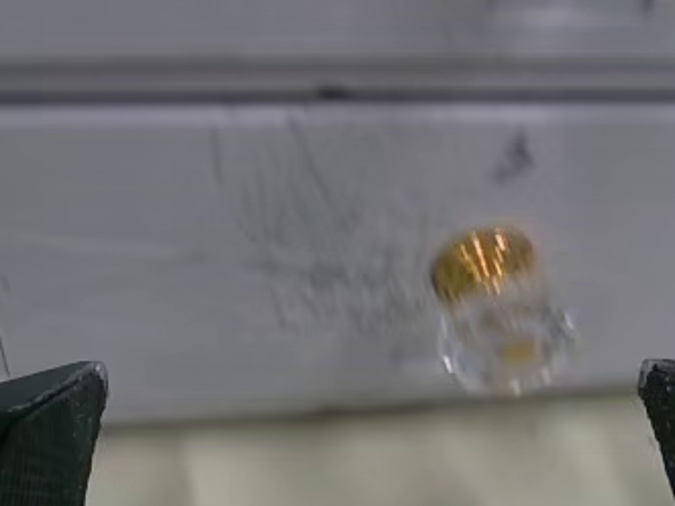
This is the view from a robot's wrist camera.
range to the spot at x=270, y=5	80 mm
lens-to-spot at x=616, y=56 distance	92 mm
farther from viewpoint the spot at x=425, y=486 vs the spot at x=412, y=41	The spot at x=425, y=486
